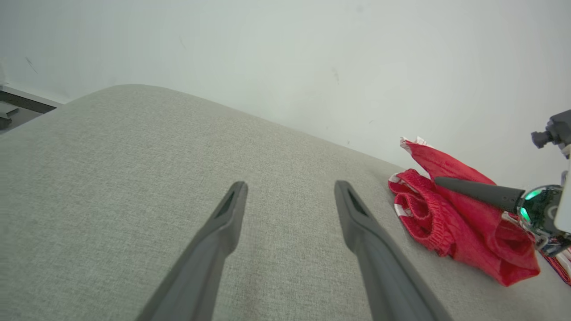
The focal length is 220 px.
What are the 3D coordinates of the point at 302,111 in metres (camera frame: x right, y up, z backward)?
(0.058, 0.125, -0.658)

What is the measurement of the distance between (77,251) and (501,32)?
0.86m

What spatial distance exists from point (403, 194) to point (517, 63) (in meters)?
0.62

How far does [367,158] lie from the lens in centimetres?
40.7

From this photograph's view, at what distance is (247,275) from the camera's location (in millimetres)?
166

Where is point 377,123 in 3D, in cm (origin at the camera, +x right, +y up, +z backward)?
(28.8, 9.2, -66.8)

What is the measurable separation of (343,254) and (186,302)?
0.581 feet

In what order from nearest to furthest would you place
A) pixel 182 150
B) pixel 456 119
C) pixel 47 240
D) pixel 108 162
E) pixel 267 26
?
1. pixel 47 240
2. pixel 108 162
3. pixel 182 150
4. pixel 267 26
5. pixel 456 119

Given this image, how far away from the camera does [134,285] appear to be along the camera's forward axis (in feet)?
0.46

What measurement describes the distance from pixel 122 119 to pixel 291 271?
271 millimetres

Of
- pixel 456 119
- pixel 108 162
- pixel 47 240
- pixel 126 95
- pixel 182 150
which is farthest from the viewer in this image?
pixel 456 119

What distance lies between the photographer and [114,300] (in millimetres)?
130

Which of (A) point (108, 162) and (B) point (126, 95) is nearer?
(A) point (108, 162)

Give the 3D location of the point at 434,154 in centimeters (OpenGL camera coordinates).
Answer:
(19.0, -0.2, -27.0)

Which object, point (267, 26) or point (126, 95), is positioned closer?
point (126, 95)

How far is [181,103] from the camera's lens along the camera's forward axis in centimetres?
35.6

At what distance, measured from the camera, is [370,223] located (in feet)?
0.24

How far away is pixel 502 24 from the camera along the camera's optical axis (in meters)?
0.50

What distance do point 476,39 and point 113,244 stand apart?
80.0 cm

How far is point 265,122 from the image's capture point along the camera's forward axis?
39.4 centimetres

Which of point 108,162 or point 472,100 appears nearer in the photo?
point 108,162

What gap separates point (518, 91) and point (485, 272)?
631 mm

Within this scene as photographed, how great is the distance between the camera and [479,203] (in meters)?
0.22
